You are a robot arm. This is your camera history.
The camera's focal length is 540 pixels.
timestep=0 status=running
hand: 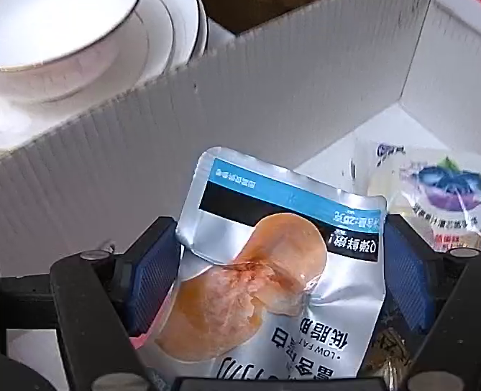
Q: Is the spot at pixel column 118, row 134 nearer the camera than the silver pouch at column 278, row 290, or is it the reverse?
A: The silver pouch at column 278, row 290.
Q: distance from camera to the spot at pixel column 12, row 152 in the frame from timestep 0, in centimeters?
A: Maybe 16.4 centimeters.
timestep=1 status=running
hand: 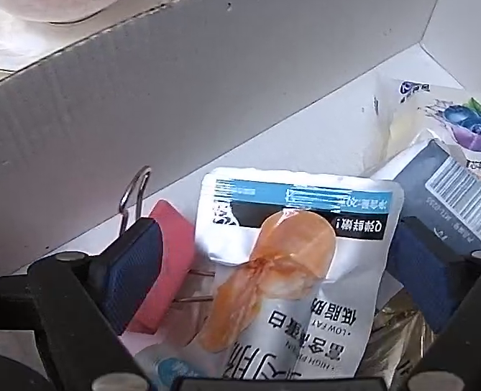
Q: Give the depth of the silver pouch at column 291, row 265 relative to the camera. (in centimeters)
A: 17.9 centimeters or so.
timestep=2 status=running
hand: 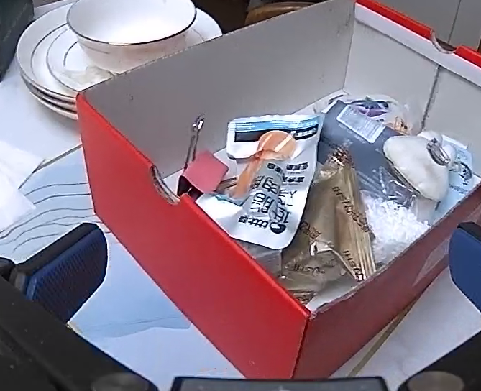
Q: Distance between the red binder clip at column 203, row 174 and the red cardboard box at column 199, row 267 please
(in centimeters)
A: Close to 10.9 centimeters.
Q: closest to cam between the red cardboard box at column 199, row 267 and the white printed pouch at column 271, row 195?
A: The red cardboard box is in front.
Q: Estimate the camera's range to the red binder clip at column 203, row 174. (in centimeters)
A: Around 38.8 centimeters.
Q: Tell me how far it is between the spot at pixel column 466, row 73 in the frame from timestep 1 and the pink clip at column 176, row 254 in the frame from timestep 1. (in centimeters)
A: Estimated: 19.9 centimeters.
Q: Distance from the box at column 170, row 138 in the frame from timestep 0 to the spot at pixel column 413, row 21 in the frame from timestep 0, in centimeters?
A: I get 14.8 centimeters.
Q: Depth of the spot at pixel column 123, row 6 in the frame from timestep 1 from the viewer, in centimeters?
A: Around 26.3 centimeters.
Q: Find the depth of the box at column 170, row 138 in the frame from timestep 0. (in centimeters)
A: About 21.0 centimeters from the camera.
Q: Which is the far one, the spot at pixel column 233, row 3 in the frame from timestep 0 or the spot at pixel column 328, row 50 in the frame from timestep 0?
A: It's the spot at pixel column 233, row 3 in the frame from timestep 0.
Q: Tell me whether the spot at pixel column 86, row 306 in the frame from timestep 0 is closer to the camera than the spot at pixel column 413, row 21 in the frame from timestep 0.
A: yes
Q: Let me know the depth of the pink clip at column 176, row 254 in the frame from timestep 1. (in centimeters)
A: I'd say 20.8 centimeters.
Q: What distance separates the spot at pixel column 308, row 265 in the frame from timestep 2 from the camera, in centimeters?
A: I'd say 33.1 centimeters.
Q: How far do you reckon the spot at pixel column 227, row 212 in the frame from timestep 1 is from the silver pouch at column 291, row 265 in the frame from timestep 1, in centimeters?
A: About 3.0 centimeters, straight-line.
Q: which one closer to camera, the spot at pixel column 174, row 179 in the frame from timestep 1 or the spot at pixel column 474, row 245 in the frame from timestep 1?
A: The spot at pixel column 474, row 245 in the frame from timestep 1 is in front.
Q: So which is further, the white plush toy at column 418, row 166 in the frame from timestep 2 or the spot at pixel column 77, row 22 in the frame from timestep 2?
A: The spot at pixel column 77, row 22 in the frame from timestep 2 is deeper.
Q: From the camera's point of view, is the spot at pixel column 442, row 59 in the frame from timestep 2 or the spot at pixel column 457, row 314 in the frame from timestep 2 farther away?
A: That's the spot at pixel column 442, row 59 in the frame from timestep 2.
